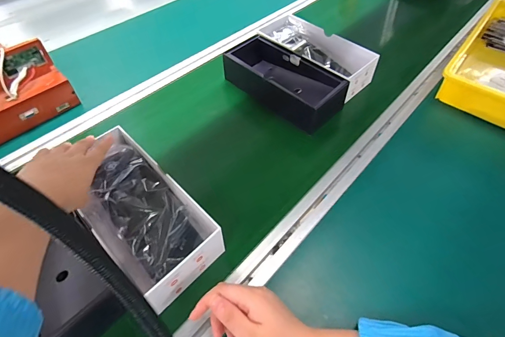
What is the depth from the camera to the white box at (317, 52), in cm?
72.6
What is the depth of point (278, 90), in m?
0.631
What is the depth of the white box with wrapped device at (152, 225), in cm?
45.4
